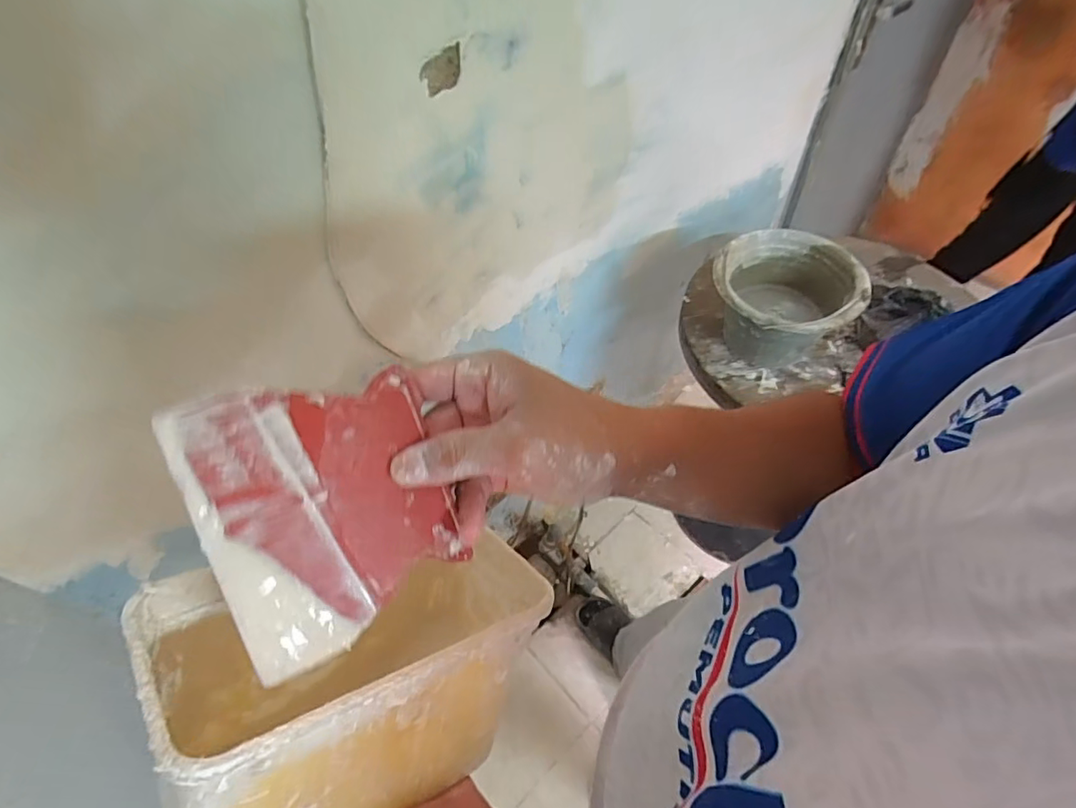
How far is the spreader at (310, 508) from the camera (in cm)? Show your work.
Endpoints: (214, 397), (325, 662)
Physical size ≈ 13.4 cm
Size in the image = √((325 − 214)² + (662 − 397)²) = 287 px
Focal length ≈ 530 px
Depth = focal length × physical size ÷ size in the image = 530 × 13.4 ÷ 287 = 24.7 cm
